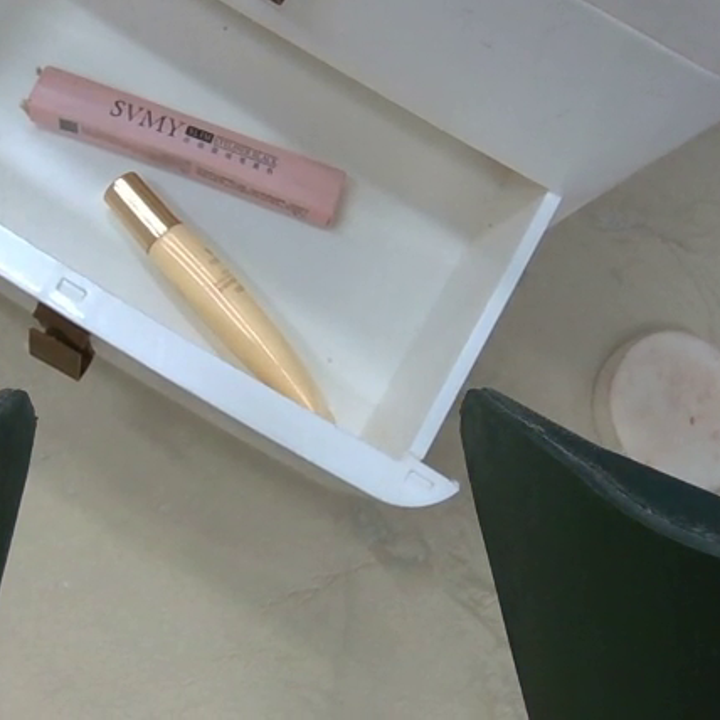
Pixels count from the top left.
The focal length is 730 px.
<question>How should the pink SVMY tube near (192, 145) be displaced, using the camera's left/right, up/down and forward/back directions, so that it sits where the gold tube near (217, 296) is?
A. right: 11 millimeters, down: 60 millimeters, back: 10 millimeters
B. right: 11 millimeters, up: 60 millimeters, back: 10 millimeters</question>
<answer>A.</answer>
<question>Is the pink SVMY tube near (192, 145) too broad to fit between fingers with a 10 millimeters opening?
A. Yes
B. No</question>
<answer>A.</answer>
